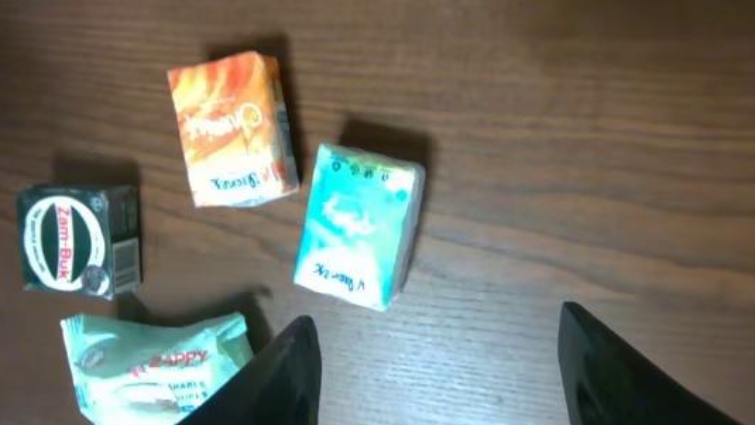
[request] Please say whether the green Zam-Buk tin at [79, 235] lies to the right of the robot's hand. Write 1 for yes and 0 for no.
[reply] 0
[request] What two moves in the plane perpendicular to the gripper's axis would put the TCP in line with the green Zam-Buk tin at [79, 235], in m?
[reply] 0.201 m left, then 0.064 m down
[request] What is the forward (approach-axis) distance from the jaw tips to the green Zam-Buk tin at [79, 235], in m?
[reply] 0.151 m
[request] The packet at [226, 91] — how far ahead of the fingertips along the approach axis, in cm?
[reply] 15.4 cm
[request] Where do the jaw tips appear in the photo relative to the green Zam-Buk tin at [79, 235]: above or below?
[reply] below
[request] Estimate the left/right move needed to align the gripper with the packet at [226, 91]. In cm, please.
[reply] 10.2 cm left
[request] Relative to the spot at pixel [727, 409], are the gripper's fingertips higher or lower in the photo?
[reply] higher
